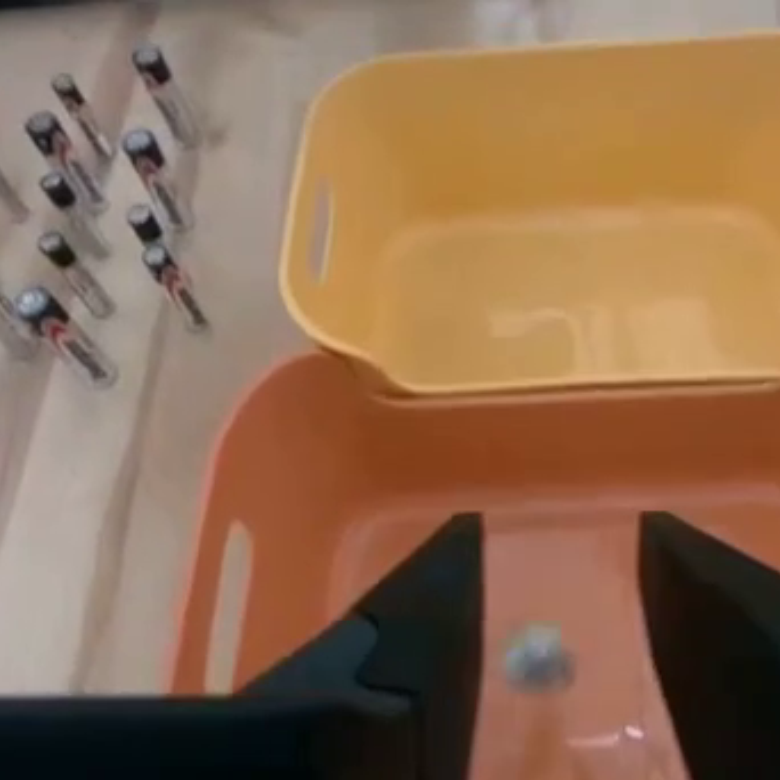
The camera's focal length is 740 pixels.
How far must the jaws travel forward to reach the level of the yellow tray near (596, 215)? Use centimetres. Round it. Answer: The yellow tray near (596, 215) lies ahead of the gripper tips, along the gripper axis, by 24 centimeters.
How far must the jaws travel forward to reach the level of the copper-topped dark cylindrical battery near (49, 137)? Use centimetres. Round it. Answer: The copper-topped dark cylindrical battery near (49, 137) lies ahead of the gripper tips, along the gripper axis, by 25 centimeters.
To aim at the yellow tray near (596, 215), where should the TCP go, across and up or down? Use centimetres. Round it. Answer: For the TCP to aim directly at the yellow tray near (596, 215), the required in-plane correction is 4 centimeters to the right and 2 centimeters up.
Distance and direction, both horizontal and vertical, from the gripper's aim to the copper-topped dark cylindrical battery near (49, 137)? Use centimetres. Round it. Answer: Pointing the fingers straight at the copper-topped dark cylindrical battery near (49, 137) calls for a shift of 20 centimeters to the left and 6 centimeters up.
